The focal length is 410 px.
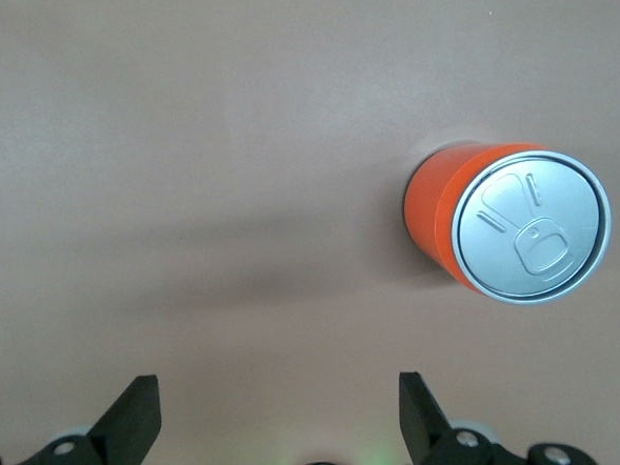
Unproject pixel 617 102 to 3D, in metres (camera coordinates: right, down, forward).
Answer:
(0.443, -0.188, 0.585)

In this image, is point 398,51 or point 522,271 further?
point 398,51

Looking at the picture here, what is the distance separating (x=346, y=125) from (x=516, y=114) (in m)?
0.248

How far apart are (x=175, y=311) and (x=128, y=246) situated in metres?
0.130

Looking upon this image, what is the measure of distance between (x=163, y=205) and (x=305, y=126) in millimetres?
253

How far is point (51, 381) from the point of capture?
27.71 inches

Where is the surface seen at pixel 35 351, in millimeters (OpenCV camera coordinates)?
(-473, 206, 693)

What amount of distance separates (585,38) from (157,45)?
61.0 centimetres

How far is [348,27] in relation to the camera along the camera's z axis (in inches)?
22.66

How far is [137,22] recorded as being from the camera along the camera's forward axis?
1.905ft

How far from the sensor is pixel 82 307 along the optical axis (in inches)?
26.53

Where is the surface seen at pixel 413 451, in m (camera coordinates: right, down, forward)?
(0.034, 0.073, 0.135)

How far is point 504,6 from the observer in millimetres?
564

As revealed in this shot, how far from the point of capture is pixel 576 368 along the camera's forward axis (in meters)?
0.670

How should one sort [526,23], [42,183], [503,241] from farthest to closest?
1. [42,183]
2. [526,23]
3. [503,241]

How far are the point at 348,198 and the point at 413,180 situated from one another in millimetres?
99

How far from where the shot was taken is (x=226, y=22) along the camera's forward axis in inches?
22.76

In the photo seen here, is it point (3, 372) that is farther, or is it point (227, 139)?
point (3, 372)

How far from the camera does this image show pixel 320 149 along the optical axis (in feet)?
2.006

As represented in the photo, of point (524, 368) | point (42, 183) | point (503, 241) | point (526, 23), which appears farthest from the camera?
point (524, 368)

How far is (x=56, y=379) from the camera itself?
70.3cm

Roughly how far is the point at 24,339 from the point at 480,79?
84.5 centimetres

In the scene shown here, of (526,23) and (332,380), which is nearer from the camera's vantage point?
(526,23)
